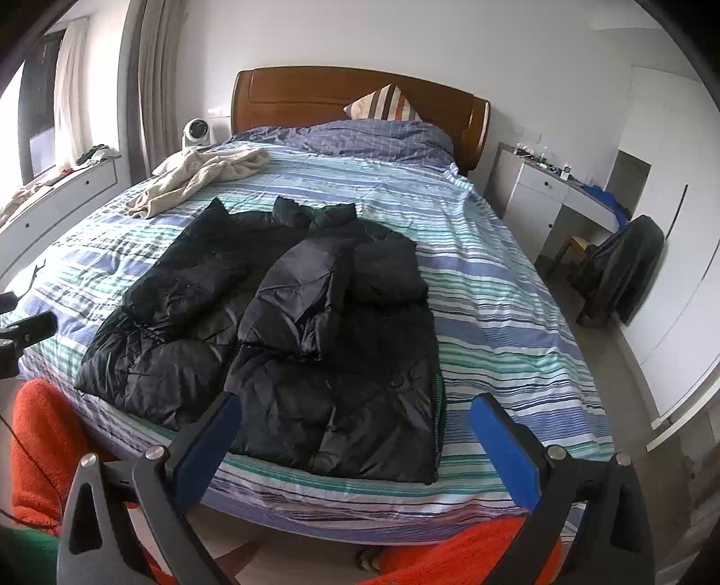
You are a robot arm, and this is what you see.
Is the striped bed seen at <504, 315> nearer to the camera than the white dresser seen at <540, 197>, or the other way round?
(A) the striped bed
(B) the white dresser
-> A
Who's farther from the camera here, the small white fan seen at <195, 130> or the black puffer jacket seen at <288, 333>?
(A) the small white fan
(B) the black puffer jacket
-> A
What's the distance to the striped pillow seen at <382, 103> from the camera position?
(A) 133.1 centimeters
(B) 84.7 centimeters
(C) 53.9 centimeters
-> A
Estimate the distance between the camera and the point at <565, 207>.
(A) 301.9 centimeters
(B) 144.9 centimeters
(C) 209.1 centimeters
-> B
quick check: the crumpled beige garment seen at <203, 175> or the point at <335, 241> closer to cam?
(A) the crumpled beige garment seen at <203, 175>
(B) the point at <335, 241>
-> B
